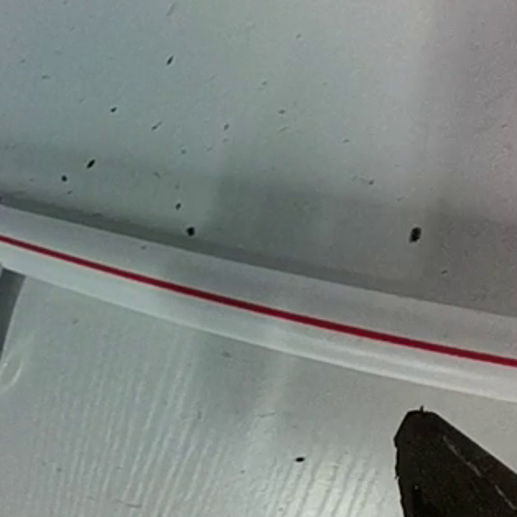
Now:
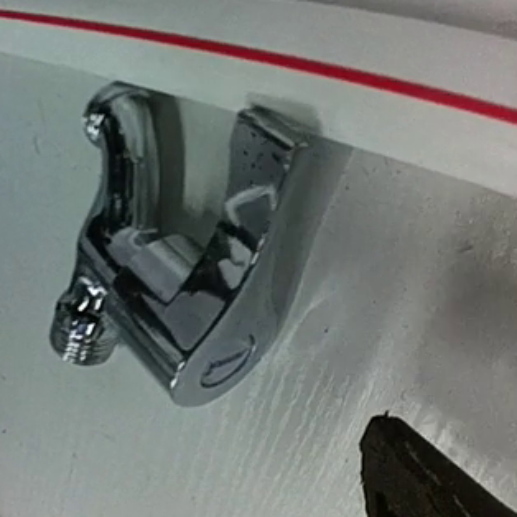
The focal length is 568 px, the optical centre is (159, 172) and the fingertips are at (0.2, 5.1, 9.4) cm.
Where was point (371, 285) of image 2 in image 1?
[36, 343]
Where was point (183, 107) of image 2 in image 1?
out of view
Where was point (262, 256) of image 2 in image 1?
out of view
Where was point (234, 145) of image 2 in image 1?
out of view
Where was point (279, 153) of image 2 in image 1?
out of view
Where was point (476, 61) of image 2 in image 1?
[64, 235]
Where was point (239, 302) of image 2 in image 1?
out of view
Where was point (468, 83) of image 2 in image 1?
[58, 245]
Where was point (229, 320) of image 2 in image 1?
out of view
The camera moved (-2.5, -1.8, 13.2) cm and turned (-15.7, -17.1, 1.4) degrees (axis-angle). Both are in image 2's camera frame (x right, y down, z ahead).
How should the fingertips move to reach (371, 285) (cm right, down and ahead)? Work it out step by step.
In image 1: (36, 343)
Lens distortion: too large to triangulate
Estimated depth ≈ 11.4 cm
Right of the camera ≈ 4.5 cm
Down from the camera ≈ 2.4 cm
Offset = (right, down, depth) − fingertips = (4.5, 2.4, 11.4) − (0.2, 5.1, 9.4) = (4.3, -2.7, 2.0) cm
Would the fingertips close on that exact spot? no
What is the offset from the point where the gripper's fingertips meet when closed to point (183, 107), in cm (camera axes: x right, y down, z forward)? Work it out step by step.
In image 1: out of view, so can't triangulate
Estimated depth ≈ 14.5 cm
Right of the camera = (x − centre x) × depth ÷ focal length = (183 − 159) × 14.5 ÷ 568 = 0.6 cm
Down from the camera = (y − centre y) × depth ÷ focal length = (107 − 172) × 14.5 ÷ 568 = -1.7 cm
Offset = (right, down, depth) − fingertips = (0.6, -1.7, 14.5) − (0.2, 5.1, 9.4) = (0.4, -6.8, 5.1) cm
Would the fingertips close on that exact spot? no
